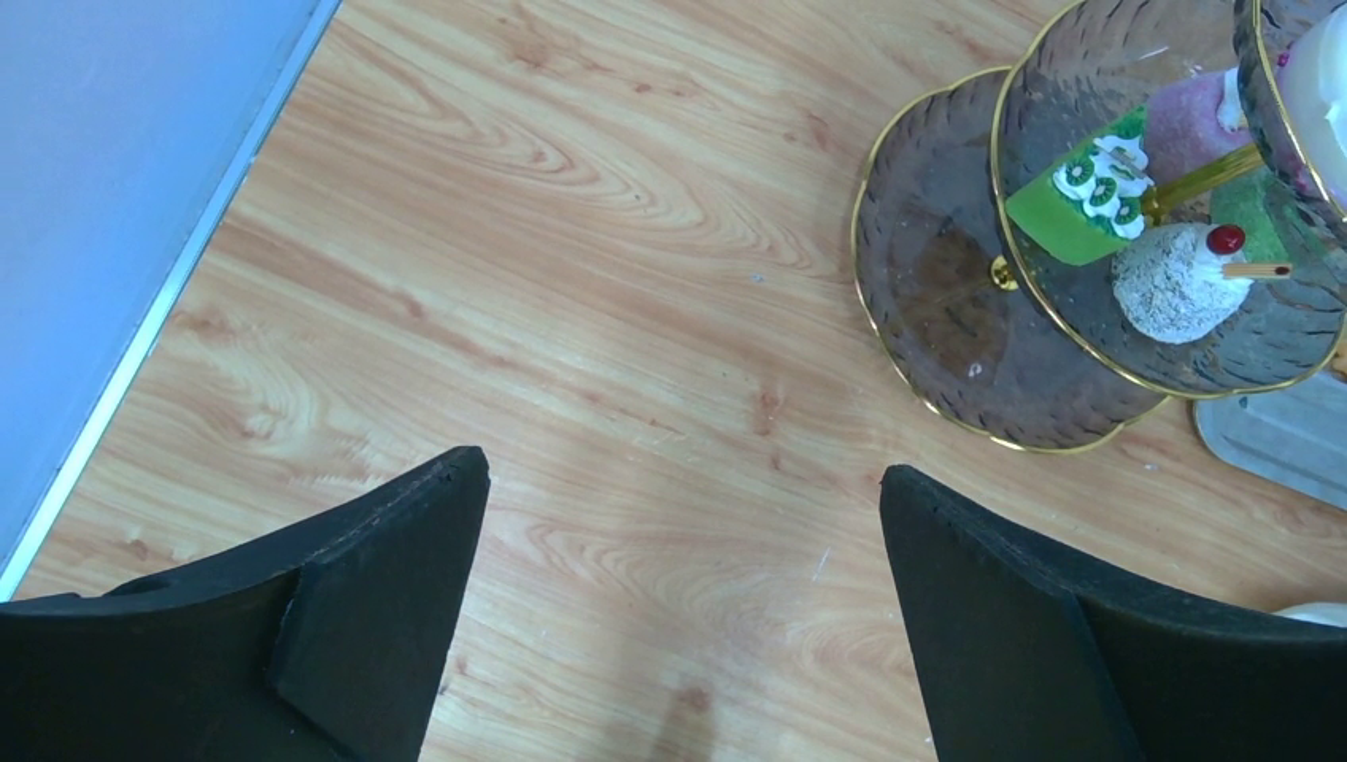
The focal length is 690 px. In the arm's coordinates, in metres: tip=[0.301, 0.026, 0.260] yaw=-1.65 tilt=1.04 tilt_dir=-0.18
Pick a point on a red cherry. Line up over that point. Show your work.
Red cherry: pixel (1227, 237)
Where the gripper would land: (615, 487)
Offset right in the picture ≈ 0.254 m
Offset up in the picture ≈ 0.110 m
Picture right, in the arm's axes = (cos(yaw), sin(yaw)) = (cos(-1.65), sin(-1.65)) = (-0.079, -0.997)
Picture up, in the arm's axes = (-sin(yaw), cos(yaw)) = (0.997, -0.079)
Move = offset right · picture right + offset up · picture up = 0.254 · (-0.079, -0.997) + 0.110 · (0.997, -0.079) = (0.090, -0.262) m
Target = tip + move = (0.301, 0.026) + (0.090, -0.262) = (0.391, -0.236) m
Length of the move = √(0.090² + (-0.262)²) = 0.277 m
Lined up before moving (within 0.02 m)? 0.277 ≥ 0.02, so no
